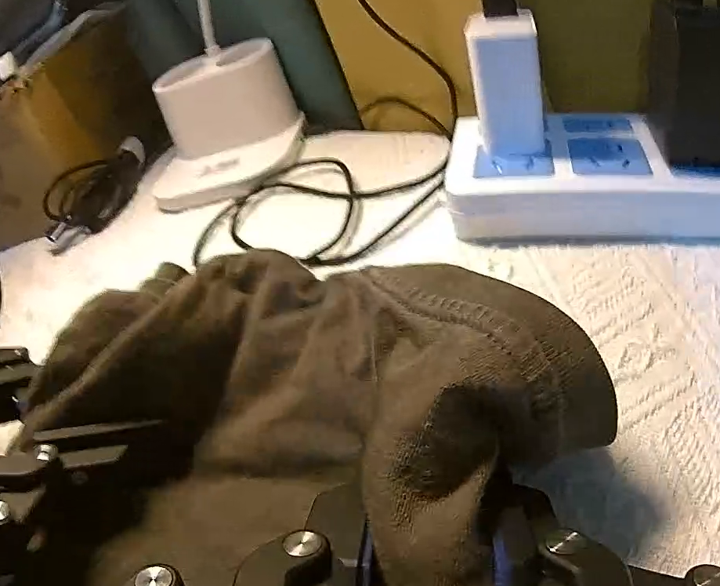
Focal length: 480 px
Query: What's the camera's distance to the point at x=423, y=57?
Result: 23.9 centimetres.
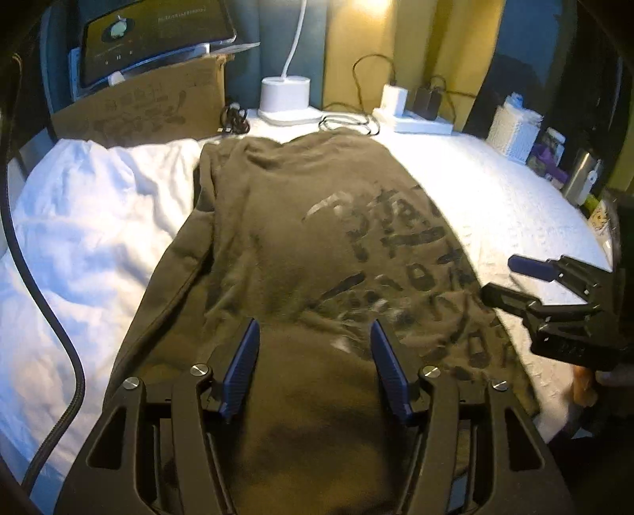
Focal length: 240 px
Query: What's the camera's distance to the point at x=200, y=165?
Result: 20.1 centimetres.
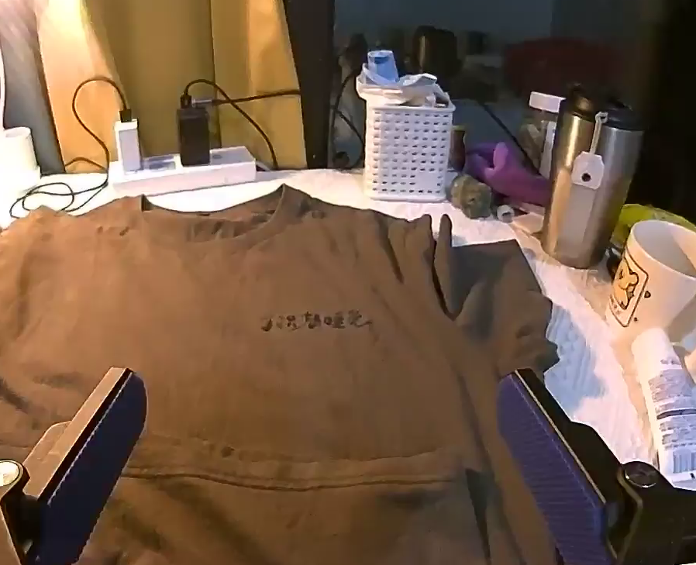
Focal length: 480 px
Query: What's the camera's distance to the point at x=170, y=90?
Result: 54.2 centimetres.
